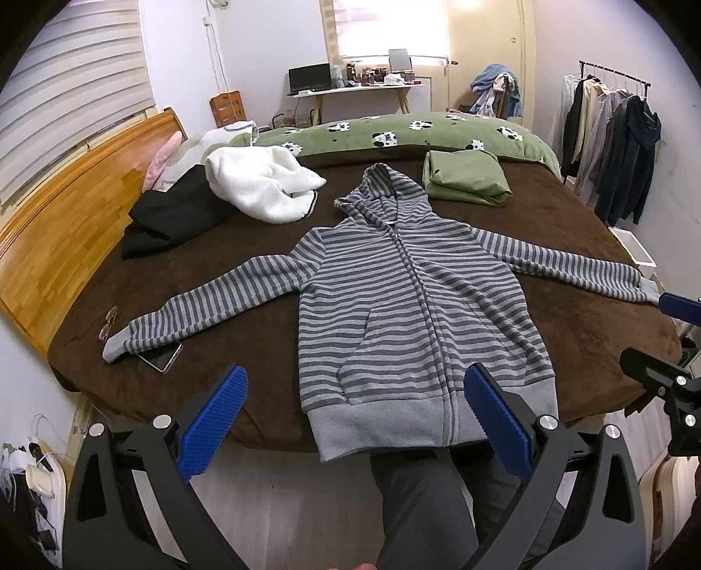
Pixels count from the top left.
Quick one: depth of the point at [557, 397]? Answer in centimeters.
30.2 cm

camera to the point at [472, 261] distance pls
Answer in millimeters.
523 mm

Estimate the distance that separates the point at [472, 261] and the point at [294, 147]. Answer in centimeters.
84.0 cm

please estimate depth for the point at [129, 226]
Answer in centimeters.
79.6 cm

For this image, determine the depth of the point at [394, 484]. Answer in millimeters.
327 mm

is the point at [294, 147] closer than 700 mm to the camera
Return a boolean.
False

